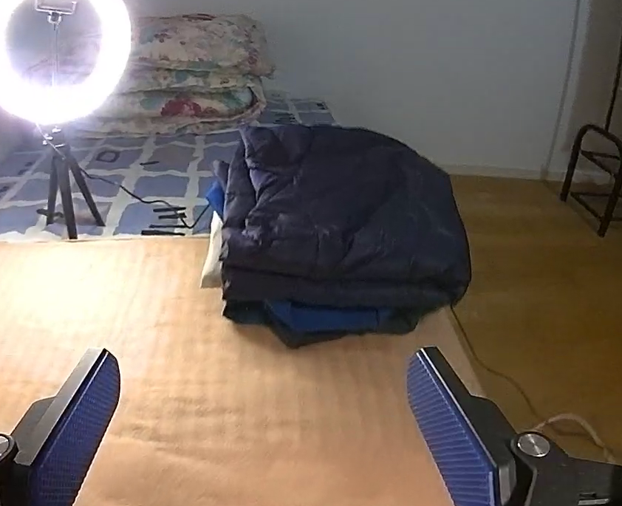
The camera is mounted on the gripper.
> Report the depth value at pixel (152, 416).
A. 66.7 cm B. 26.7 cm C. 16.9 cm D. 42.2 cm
D.
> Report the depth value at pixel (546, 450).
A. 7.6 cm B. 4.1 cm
A.
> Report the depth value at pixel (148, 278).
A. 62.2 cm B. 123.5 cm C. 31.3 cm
A.
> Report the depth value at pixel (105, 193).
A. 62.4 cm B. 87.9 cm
B.
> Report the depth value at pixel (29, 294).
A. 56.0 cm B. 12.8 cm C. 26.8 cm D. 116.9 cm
A.
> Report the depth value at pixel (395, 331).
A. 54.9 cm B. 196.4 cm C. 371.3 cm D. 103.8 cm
A.
